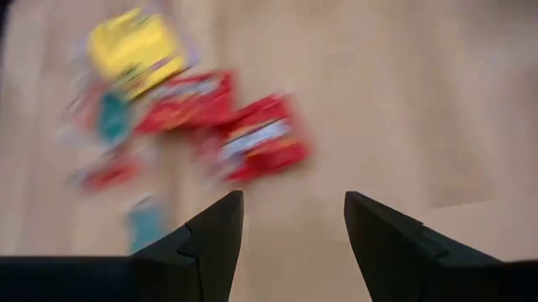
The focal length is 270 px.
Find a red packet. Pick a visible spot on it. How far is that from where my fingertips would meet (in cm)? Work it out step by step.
Where the fingertips would meet: at (297, 199), depth: about 10.9 cm
Red packet: at (193, 99), depth: about 22.3 cm
Ahead = object depth - fingertip depth = 22.3 - 10.9 = 11.4 cm
Right of the fingertips: about -7.4 cm
Down from the fingertips: about -6.3 cm
Straight-line distance = sqrt(ahead^2 + right^2 + down^2) = sqrt(11.4^2 + (-7.4)^2 + (-6.3)^2) = 15.0 cm
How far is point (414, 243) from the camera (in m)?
0.06
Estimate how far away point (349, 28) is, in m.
0.25
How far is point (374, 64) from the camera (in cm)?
23.6
